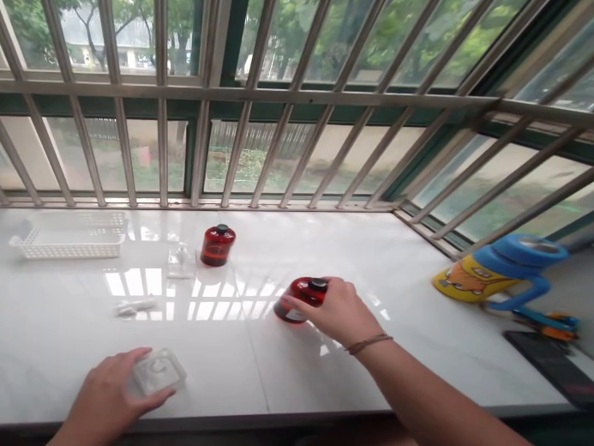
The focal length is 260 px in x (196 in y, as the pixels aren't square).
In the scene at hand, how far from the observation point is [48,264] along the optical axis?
1.538ft

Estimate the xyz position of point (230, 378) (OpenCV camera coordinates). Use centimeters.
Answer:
(-10.2, 34.1, 41.4)

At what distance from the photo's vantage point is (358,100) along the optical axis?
72.8 centimetres

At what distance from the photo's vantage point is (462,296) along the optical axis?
2.565ft

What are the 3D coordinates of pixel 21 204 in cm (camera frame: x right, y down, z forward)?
(-82.3, -8.8, 58.1)

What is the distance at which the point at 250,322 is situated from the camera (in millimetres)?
531

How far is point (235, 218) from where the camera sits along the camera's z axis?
2.908 feet

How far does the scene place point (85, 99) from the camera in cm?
58.3

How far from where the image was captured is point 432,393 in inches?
14.76

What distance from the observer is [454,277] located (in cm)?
78.2

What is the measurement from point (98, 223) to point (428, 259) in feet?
3.308

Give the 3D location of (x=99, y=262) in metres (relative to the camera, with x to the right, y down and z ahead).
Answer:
(-0.463, 0.128, 0.522)

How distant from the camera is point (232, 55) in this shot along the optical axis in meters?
0.598
